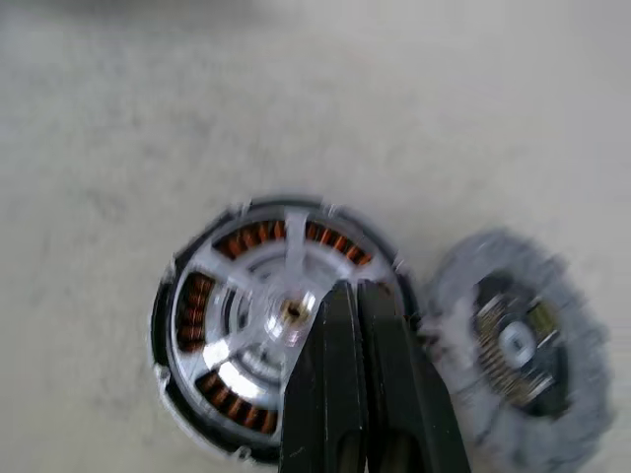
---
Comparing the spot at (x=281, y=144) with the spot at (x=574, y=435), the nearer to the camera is the spot at (x=574, y=435).
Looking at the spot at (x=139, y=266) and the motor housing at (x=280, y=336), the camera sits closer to the motor housing at (x=280, y=336).
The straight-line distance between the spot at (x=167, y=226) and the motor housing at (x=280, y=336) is 2.9 inches.
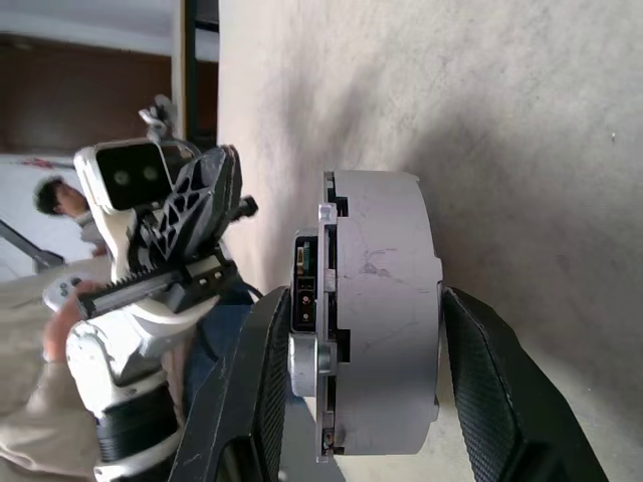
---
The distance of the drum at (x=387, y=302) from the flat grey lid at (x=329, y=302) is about 0.5 inches.
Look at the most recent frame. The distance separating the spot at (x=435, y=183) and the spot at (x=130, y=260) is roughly 5.9 inches.
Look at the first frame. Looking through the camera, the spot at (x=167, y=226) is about 6.1 inches away.
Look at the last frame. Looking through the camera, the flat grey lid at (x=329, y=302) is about 3.5 inches away.
